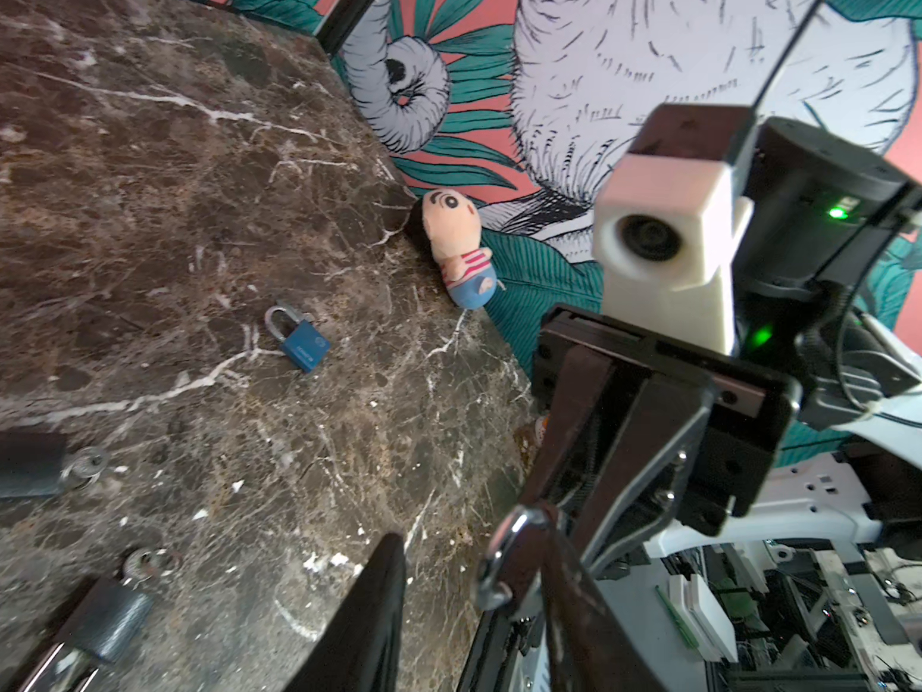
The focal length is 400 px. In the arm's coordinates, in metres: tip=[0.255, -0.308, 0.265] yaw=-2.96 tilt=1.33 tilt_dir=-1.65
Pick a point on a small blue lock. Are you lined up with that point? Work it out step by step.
Small blue lock: at (302, 345)
Where the gripper would land if it went straight down: (128, 656)
Gap right in the picture: about 0.030 m
Gap up in the picture: about 0.213 m
Picture right, in the arm's axes = (cos(yaw), sin(yaw)) = (cos(-2.96), sin(-2.96)) = (-0.984, -0.181)
Picture up, in the arm's axes = (-sin(yaw), cos(yaw)) = (0.181, -0.984)
Move = gap right * picture right + gap up * picture up = 0.030 * (-0.984, -0.181) + 0.213 * (0.181, -0.984) = (0.009, -0.215) m
Target = tip + move = (0.255, -0.308) + (0.009, -0.215) = (0.264, -0.523) m
Length of the move = sqrt(0.009^2 + (-0.215)^2) = 0.215 m
Lined up (within 0.02 m)? 0.215 >= 0.02, so no
